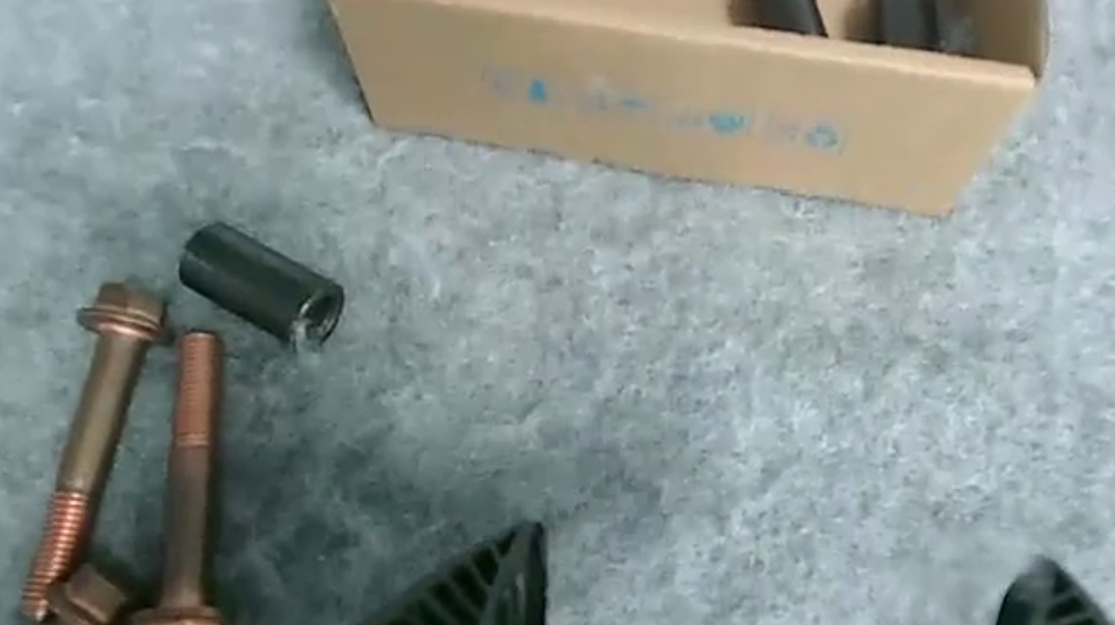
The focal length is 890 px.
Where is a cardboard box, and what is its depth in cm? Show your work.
Position in the image: (689, 95)
Edge pixels: (352, 61), (1044, 61)
Size in the image = 1044 - 352 = 692 px
Actual size ≈ 15.5 cm
Depth = focal length * actual size / size in the image = 890 * 15.5 / 692 = 19.9 cm
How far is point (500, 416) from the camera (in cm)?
20.9
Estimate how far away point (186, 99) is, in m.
0.240
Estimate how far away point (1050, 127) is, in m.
0.242
